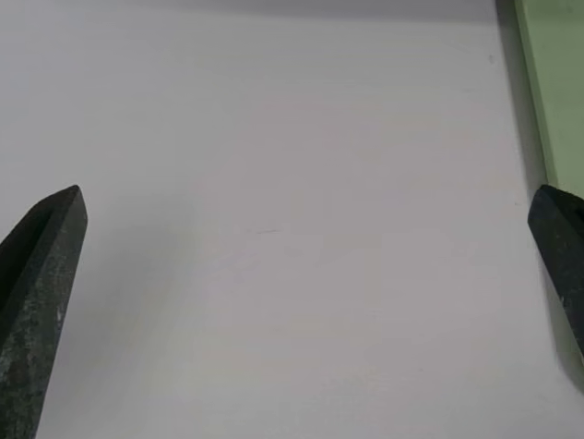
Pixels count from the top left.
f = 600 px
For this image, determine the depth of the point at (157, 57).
Approx. 31.7 centimeters.

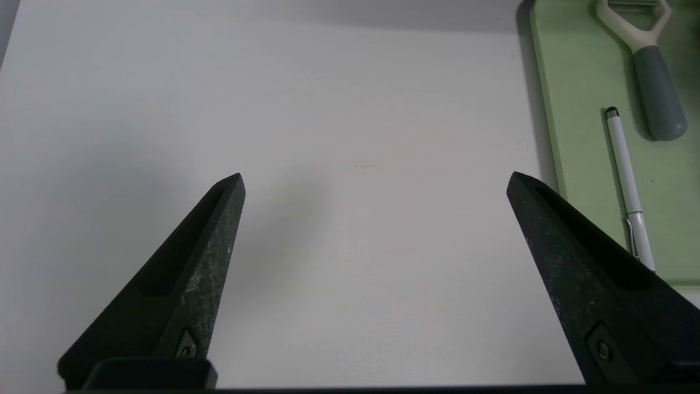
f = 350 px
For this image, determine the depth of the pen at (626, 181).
Approx. 27.8 centimeters.

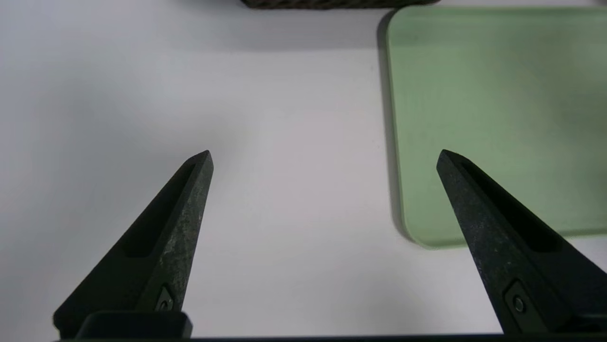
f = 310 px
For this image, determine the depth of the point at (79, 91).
Approx. 32.1 centimeters.

